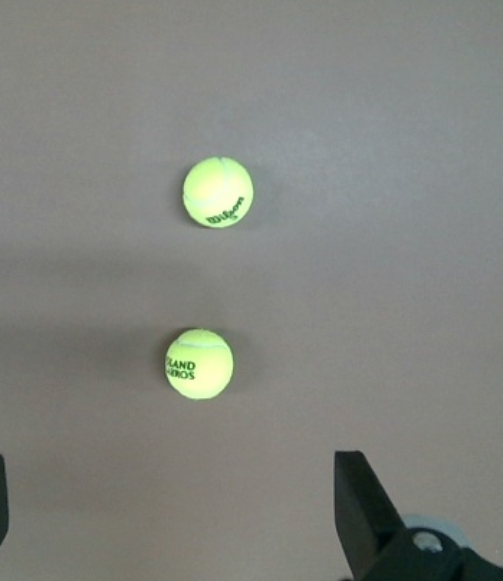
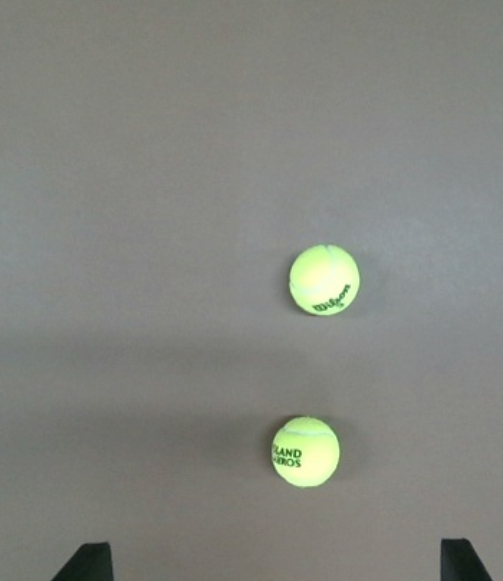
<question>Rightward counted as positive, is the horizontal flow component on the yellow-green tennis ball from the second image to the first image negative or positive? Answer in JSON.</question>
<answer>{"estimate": "negative"}</answer>
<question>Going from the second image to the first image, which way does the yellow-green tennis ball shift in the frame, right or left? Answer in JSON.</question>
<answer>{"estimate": "left"}</answer>
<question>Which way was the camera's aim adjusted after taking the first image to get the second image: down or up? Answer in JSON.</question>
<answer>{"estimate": "up"}</answer>
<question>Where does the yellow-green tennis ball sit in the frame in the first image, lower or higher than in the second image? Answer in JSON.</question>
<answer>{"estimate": "higher"}</answer>
